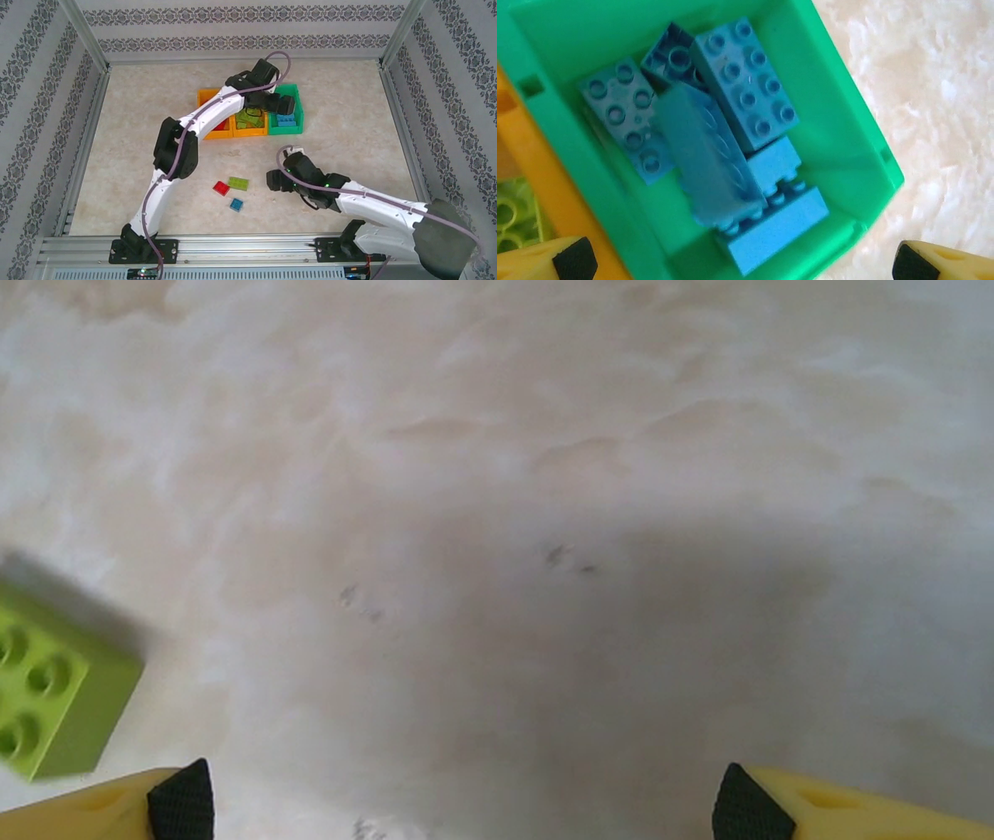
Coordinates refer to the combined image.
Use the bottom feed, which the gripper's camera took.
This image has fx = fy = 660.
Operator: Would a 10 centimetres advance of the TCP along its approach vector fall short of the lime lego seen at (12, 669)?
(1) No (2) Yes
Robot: (1)
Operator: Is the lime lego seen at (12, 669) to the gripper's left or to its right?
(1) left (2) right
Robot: (1)
